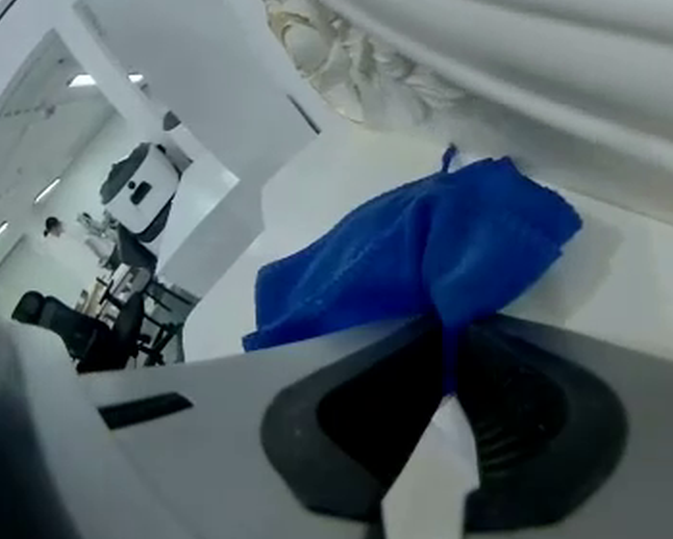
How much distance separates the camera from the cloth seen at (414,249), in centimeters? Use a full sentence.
The cloth seen at (414,249) sits 10.7 cm from the camera.
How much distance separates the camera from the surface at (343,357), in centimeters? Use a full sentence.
The surface at (343,357) sits 8.5 cm from the camera.
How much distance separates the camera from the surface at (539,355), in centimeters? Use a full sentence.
The surface at (539,355) sits 6.8 cm from the camera.
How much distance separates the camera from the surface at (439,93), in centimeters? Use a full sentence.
The surface at (439,93) sits 12.4 cm from the camera.
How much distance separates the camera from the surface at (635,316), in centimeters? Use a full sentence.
The surface at (635,316) sits 7.4 cm from the camera.
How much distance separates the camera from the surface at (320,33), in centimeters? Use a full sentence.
The surface at (320,33) sits 15.1 cm from the camera.
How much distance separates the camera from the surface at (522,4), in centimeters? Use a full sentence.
In this image, the depth of the surface at (522,4) is roughly 3.8 cm.
